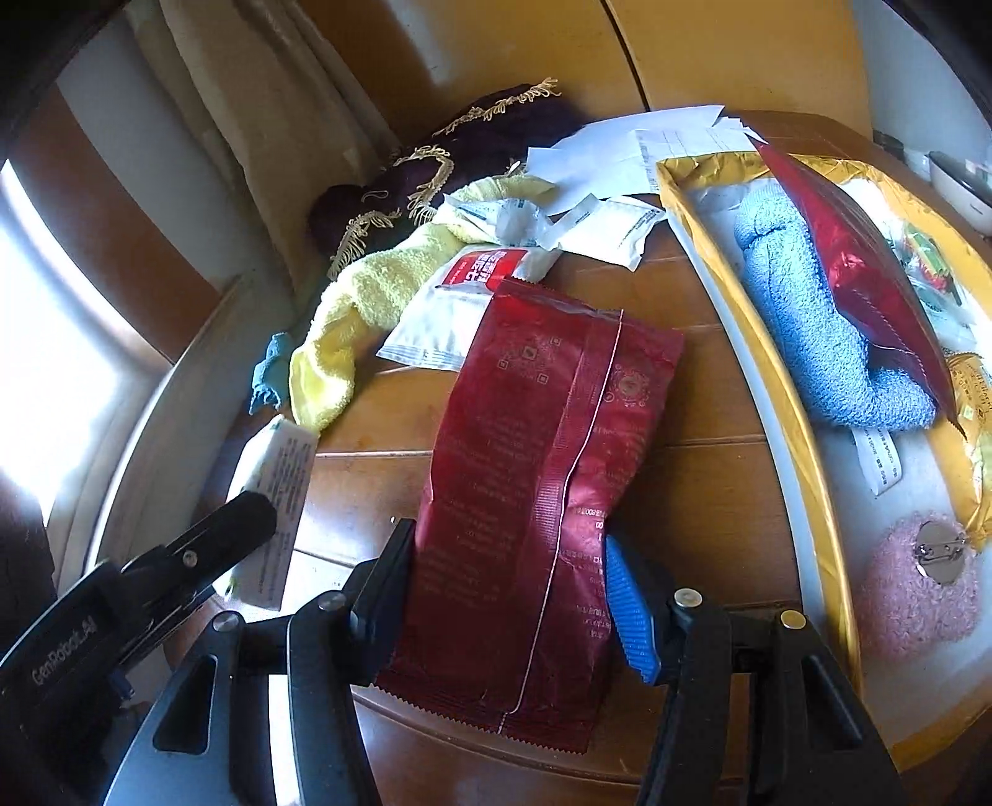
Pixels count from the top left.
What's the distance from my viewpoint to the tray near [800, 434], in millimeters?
Approximately 80 mm
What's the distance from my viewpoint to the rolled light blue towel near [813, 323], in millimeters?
Approximately 95 mm
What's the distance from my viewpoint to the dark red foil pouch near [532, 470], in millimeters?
Approximately 114 mm
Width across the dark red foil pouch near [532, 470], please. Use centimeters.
Approximately 5.5 cm
